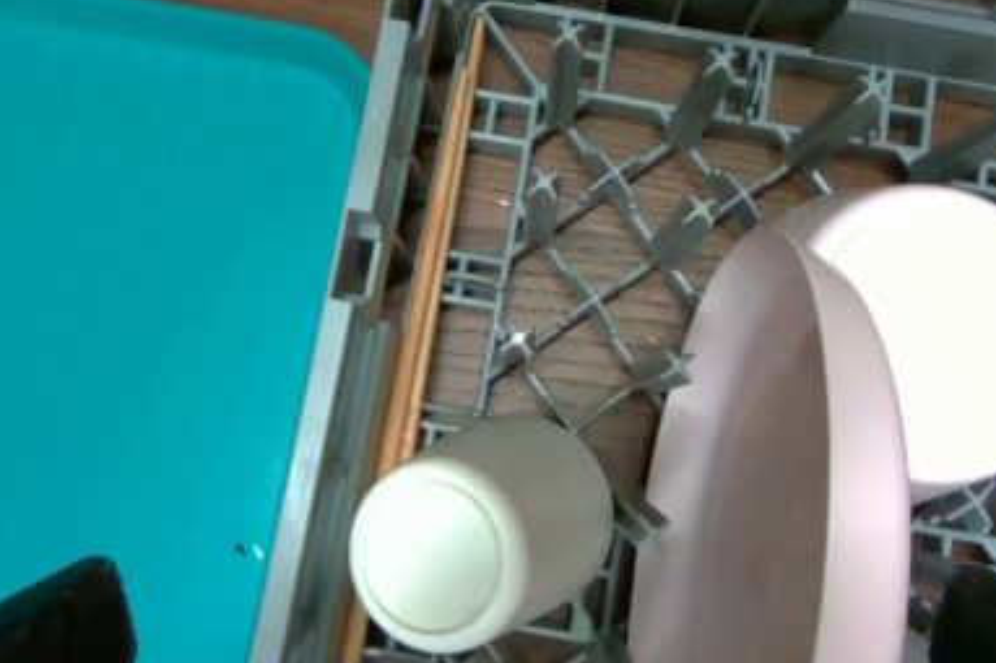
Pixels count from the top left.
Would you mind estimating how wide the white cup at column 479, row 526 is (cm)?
5.9

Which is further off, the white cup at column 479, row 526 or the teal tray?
teal tray

